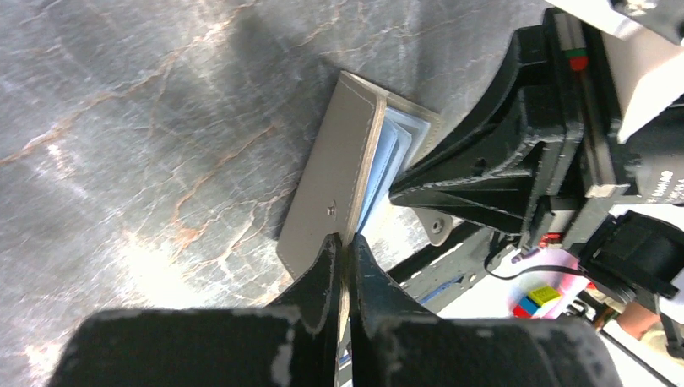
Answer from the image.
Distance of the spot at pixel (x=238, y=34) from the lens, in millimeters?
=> roughly 140 mm
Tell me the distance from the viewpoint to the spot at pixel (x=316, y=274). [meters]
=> roughly 0.100 m
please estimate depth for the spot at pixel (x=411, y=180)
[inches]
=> roughly 8.3 in
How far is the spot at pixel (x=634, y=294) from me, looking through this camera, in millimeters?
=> roughly 348 mm
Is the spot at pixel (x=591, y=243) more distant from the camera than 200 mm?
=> yes
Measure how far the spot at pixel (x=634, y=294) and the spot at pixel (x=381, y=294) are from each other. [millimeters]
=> roughly 391 mm
